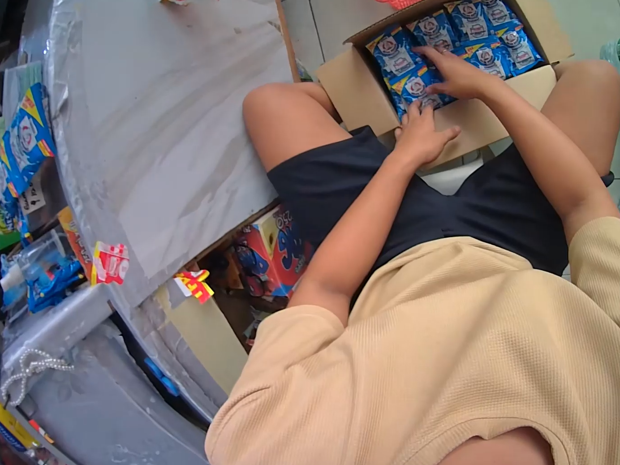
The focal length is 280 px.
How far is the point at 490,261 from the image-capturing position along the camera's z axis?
283mm

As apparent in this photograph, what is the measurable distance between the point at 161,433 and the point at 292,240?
18.46 inches

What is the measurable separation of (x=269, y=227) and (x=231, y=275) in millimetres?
169

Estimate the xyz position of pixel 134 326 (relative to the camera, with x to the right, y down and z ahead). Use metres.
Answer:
(-0.222, 0.116, 0.280)

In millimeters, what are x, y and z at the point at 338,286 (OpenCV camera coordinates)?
(39, 74, 377)

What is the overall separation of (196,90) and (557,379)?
556 mm

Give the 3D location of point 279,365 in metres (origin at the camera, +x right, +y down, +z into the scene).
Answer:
(-0.030, 0.122, 0.233)

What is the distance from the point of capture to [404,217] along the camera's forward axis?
40.0 centimetres

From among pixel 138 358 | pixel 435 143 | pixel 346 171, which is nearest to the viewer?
pixel 138 358

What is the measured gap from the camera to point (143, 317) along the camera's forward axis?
293mm

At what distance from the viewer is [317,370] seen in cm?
22.1

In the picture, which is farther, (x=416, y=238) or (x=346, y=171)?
(x=346, y=171)

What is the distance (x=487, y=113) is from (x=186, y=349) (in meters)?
0.652

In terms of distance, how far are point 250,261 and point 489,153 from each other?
1.760 ft

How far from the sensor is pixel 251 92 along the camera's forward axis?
454mm

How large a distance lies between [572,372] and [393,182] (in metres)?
0.330

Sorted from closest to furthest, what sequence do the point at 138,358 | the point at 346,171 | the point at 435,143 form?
the point at 138,358 → the point at 435,143 → the point at 346,171

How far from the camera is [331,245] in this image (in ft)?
1.268

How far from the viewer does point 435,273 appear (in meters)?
0.296

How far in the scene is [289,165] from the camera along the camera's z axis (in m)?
0.450

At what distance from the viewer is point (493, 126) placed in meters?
0.403
